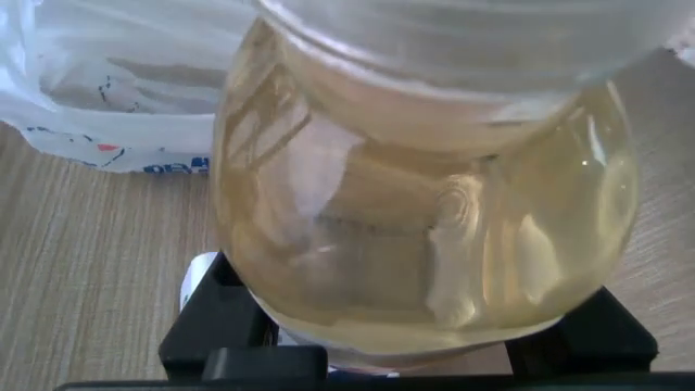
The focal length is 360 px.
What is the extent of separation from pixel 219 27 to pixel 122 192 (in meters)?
0.192

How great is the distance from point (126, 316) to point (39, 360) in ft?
0.143

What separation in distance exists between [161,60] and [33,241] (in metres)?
0.196

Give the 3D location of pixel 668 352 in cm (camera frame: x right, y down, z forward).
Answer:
(23.5, 11.6, 25.9)

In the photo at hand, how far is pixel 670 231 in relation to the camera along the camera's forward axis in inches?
10.81

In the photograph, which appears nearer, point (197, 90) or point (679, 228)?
point (679, 228)

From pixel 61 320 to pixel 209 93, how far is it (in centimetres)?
22.4

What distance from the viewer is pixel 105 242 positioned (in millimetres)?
243

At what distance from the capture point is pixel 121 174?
279mm

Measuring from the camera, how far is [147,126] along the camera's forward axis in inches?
9.29

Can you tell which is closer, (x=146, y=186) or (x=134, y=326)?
(x=134, y=326)

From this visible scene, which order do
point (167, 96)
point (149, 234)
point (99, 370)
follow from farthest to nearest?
point (167, 96)
point (149, 234)
point (99, 370)

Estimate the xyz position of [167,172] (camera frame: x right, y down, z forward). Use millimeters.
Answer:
(-151, -19, 297)

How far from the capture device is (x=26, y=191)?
0.242 metres

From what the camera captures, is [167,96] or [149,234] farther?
[167,96]

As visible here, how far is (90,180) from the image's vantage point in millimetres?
266

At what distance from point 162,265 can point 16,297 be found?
0.077 meters

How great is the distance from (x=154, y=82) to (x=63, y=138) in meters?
0.119

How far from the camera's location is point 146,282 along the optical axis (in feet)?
0.781

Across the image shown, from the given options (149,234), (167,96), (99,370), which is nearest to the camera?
(99,370)

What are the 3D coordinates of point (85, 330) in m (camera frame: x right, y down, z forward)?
(-0.156, 0.081, 0.208)

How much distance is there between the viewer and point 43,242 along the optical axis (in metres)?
0.227

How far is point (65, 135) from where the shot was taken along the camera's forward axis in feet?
0.755
